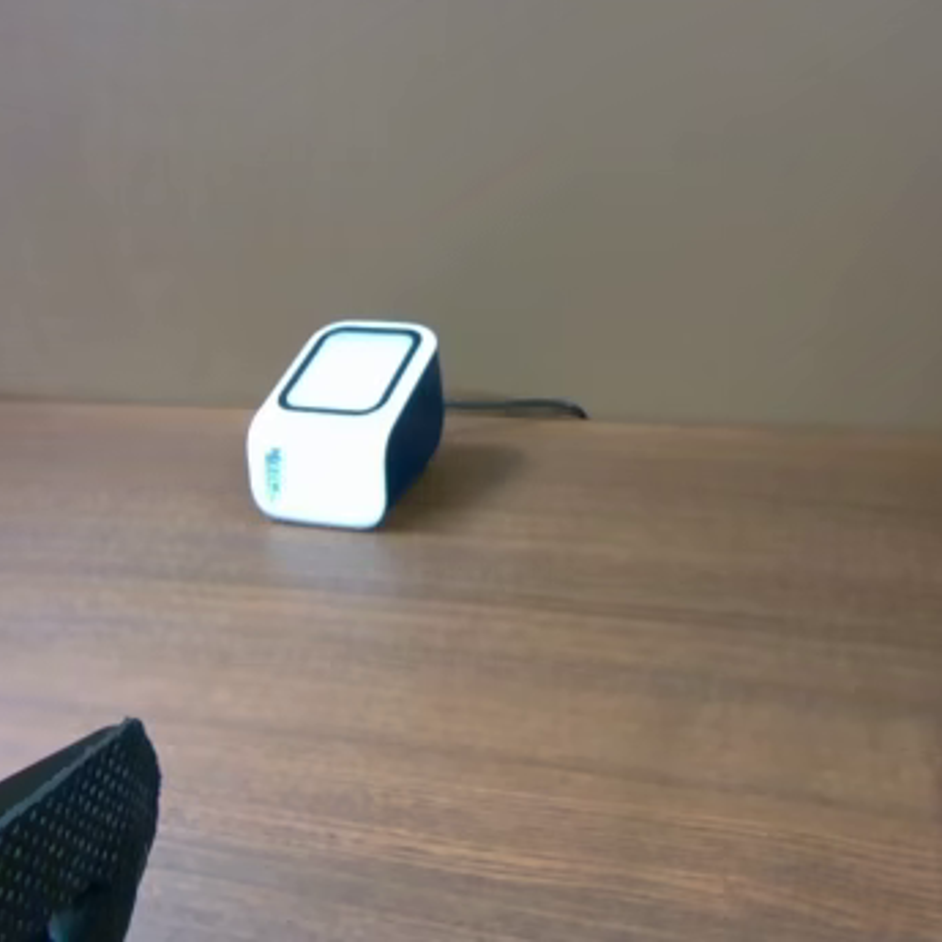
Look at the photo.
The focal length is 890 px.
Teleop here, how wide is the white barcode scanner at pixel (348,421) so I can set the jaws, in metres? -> Approx. 0.110 metres
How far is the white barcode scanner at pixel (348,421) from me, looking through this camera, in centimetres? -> Approx. 50.1 centimetres
